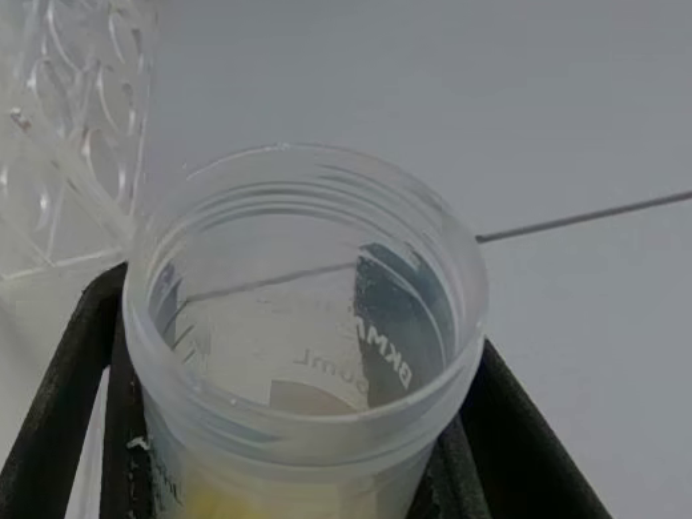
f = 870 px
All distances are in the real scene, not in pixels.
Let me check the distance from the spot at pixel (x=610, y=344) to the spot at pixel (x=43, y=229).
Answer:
Straight line: 256 millimeters.
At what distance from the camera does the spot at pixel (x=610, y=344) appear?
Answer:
360 millimeters, roughly.
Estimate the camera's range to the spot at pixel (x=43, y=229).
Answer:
The camera is 403 millimeters from the spot at pixel (x=43, y=229).
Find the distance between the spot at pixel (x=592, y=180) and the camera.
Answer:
Roughly 405 millimeters.
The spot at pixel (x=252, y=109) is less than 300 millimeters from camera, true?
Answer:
no
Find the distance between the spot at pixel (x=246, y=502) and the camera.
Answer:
Close to 90 millimeters.
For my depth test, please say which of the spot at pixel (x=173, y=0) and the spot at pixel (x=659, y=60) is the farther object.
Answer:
The spot at pixel (x=173, y=0) is more distant.
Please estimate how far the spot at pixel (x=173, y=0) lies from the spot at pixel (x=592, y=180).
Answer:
Approximately 335 millimeters.
